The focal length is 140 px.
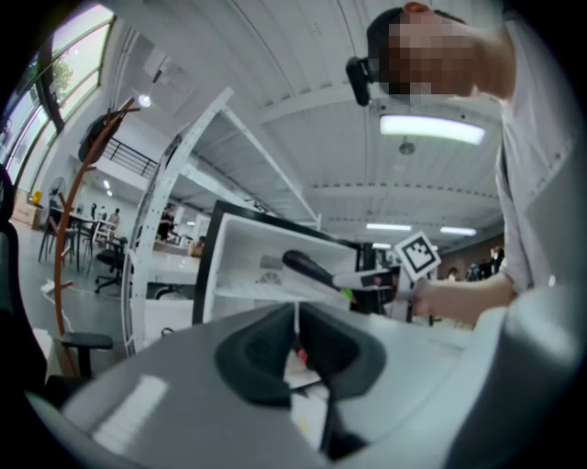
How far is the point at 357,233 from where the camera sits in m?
4.96

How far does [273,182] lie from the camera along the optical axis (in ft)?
3.97

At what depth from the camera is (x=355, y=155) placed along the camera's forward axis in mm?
1861

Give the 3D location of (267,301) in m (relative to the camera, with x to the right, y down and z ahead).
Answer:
(-0.100, 0.245, 0.462)

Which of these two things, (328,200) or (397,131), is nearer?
(397,131)

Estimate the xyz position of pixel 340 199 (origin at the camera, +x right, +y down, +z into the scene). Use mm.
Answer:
(1130, -863, 3256)

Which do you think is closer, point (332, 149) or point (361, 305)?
point (361, 305)

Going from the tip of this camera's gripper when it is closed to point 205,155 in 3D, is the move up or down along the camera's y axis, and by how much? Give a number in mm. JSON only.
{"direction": "up", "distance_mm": 690}

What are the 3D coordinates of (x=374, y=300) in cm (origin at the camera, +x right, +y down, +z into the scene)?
(15.9, 13.4, 23.7)

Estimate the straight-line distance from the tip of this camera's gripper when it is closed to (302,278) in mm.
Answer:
439

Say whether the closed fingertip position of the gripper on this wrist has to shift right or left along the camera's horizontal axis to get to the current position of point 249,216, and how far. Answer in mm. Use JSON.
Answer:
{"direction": "left", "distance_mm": 98}

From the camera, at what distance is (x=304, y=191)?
110.16 inches

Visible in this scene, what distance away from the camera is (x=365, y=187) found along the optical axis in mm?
2529

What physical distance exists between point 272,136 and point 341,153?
1059 millimetres

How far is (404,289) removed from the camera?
17.1 centimetres

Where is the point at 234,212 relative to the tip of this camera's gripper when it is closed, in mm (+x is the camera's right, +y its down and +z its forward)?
(-125, -94, 143)

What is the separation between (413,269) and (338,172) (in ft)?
8.41

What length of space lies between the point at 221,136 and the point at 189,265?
0.81 metres

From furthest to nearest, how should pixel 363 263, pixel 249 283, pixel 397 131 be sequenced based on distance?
pixel 397 131, pixel 249 283, pixel 363 263

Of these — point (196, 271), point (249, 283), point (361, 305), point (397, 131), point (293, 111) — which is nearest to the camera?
point (361, 305)

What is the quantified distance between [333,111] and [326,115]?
11.0 centimetres

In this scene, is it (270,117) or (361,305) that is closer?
(361,305)

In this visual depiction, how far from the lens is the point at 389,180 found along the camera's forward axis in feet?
7.24

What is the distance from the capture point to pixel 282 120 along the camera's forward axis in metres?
1.50

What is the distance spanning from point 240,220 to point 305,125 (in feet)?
6.32

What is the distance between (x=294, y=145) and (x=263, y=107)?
0.73m

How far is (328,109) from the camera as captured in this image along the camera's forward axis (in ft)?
4.10
